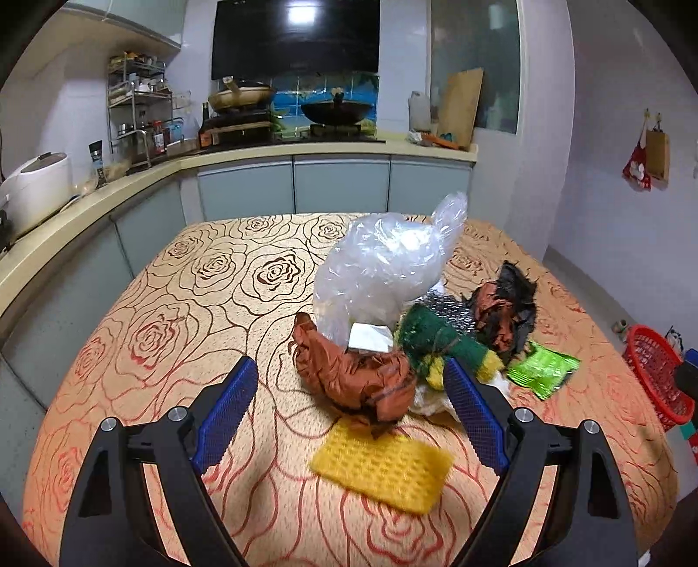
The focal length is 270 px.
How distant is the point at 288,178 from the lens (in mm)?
892

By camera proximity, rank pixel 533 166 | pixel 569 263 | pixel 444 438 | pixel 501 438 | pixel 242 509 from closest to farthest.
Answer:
pixel 501 438, pixel 242 509, pixel 444 438, pixel 533 166, pixel 569 263

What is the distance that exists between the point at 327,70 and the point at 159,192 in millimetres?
1009

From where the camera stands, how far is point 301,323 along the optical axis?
0.597 ft

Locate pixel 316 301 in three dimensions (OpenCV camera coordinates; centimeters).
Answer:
(-2.3, 0.8, 19.2)

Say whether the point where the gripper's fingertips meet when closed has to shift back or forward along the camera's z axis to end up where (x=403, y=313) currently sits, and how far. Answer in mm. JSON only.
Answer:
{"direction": "forward", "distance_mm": 36}

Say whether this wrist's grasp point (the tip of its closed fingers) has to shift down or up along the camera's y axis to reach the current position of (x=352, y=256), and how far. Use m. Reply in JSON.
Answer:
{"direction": "up", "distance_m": 0.056}

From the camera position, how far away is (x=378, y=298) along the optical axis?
163mm

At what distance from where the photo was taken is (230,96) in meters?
0.79

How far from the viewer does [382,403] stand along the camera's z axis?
0.12 metres

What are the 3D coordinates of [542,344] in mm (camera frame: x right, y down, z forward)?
(205, 58, 227)

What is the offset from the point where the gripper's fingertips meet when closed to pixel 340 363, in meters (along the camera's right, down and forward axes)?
(-0.004, 0.004, 0.007)

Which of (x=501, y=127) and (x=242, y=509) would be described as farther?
(x=501, y=127)

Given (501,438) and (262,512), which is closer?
(501,438)

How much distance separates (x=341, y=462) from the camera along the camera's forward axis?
0.13m

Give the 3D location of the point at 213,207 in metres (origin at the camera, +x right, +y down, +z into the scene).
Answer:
(-0.507, -0.311, 0.890)

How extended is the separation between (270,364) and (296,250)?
0.674 ft

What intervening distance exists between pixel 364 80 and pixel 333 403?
61.10 inches

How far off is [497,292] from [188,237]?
48.6 cm

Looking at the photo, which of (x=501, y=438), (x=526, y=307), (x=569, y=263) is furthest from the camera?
(x=569, y=263)

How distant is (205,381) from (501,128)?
3.699 ft

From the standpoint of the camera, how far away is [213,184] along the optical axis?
2.763 feet

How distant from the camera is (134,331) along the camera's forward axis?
0.23 metres

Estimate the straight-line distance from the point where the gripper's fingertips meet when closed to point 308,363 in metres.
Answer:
0.04

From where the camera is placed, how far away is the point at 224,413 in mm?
76

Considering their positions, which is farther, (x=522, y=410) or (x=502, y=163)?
(x=502, y=163)

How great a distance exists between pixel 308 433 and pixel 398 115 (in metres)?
1.59
